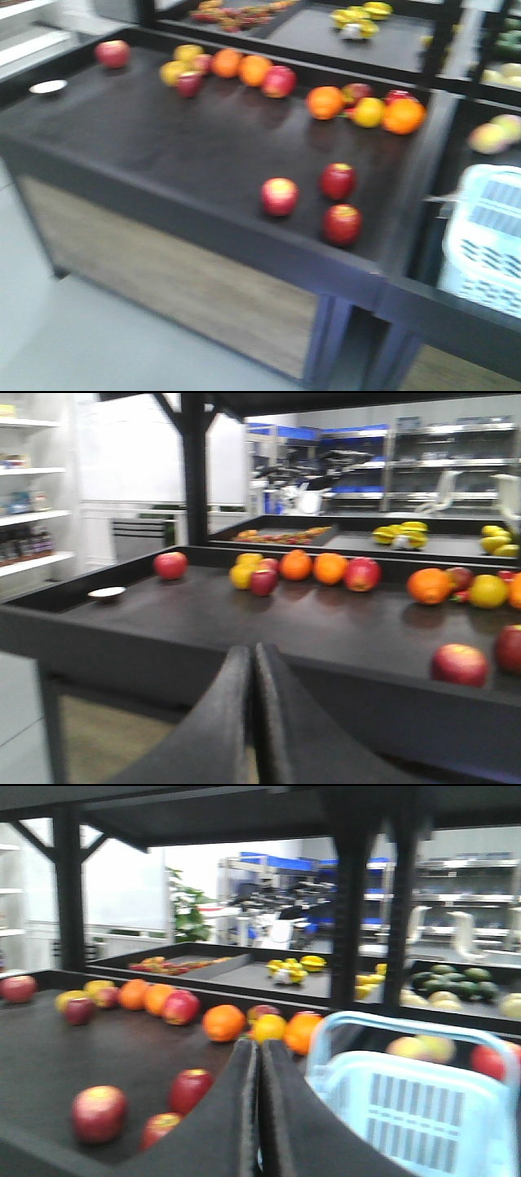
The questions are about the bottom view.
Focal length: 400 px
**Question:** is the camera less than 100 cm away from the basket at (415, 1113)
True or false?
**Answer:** true

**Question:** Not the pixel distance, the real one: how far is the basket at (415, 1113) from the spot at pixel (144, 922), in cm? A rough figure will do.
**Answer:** 190 cm

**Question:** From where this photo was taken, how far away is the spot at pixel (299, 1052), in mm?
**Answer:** 865 mm

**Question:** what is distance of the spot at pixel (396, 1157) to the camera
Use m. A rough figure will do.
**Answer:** 0.52 m

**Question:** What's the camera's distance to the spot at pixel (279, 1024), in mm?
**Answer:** 906 mm

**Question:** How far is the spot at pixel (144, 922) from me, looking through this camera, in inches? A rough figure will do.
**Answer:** 85 in

